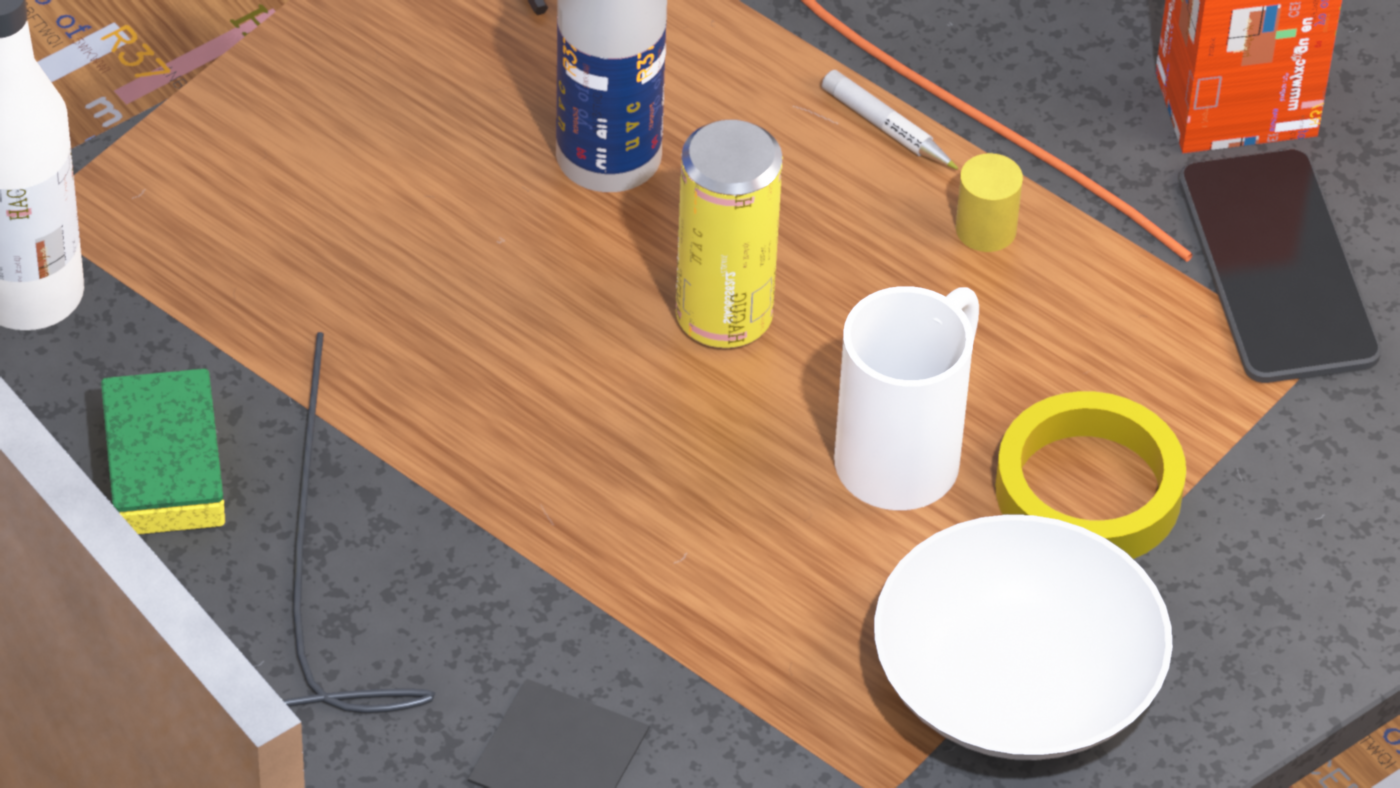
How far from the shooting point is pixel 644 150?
2.855 metres

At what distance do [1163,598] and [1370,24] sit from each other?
1.443 feet

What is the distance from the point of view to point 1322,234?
2855mm

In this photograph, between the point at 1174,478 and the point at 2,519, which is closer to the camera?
the point at 2,519

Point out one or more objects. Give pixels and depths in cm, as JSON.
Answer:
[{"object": "phone", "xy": [1279, 266], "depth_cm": 283.9}]

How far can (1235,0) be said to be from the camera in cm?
280.9

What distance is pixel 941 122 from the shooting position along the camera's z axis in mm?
2911

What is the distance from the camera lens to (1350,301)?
2.824 m

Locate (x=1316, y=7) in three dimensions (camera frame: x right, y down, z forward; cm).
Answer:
(33.7, -21.2, 282.6)

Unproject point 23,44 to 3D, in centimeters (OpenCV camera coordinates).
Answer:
(-34.8, -18.0, 265.4)

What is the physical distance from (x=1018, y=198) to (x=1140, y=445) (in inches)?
6.51

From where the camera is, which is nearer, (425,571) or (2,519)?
(2,519)

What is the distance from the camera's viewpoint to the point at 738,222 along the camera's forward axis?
271.6 centimetres

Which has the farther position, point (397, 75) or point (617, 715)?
point (397, 75)

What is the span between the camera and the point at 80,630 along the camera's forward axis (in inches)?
81.95

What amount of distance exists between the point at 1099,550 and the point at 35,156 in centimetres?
59.1

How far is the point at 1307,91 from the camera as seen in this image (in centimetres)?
288.0

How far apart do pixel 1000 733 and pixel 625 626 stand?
0.204m
